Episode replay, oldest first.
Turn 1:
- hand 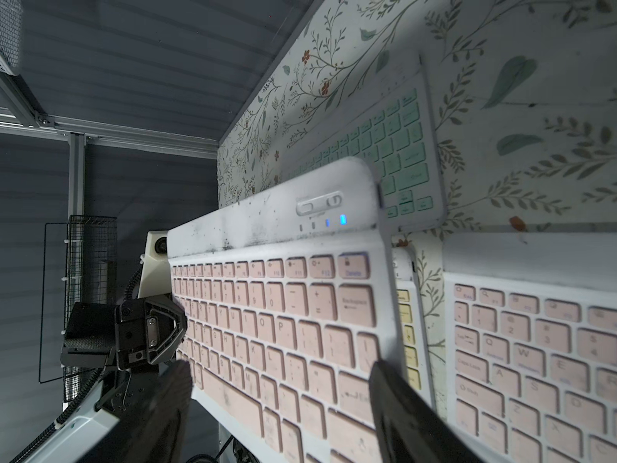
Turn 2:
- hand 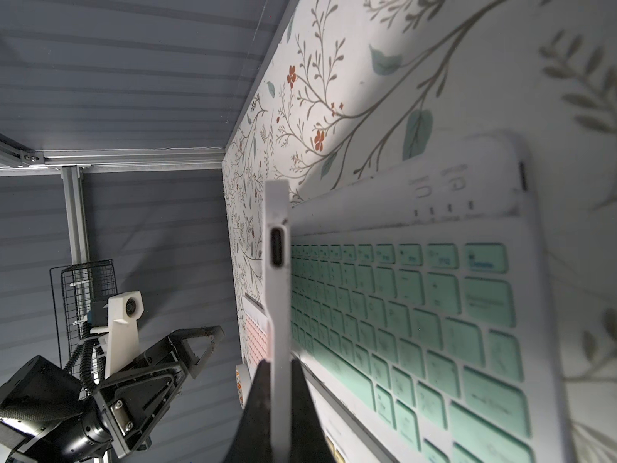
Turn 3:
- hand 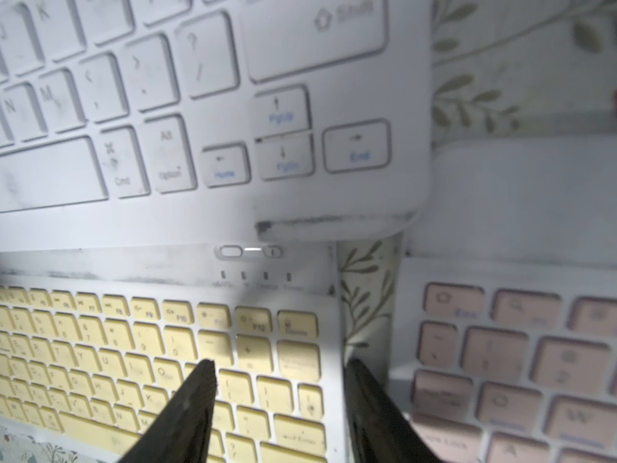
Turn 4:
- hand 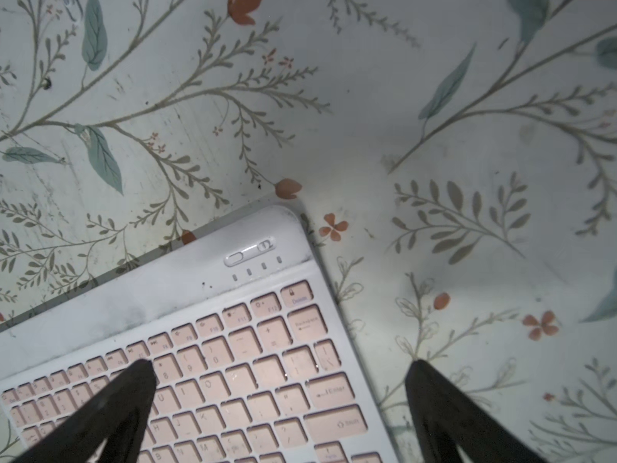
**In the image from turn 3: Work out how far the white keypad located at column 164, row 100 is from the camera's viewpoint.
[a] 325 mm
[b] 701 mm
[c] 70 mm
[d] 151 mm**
c

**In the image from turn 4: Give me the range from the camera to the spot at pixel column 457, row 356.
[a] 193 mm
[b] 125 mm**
b

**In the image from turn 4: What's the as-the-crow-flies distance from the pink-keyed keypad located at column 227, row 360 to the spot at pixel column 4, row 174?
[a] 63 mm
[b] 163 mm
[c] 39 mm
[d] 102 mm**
b

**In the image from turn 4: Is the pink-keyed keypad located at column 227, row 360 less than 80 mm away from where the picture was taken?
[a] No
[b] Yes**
a

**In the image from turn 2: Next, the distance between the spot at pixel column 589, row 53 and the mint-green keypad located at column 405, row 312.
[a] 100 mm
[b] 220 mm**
a

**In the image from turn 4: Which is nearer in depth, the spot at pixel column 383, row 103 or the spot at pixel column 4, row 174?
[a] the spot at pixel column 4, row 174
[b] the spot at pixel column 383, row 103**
b

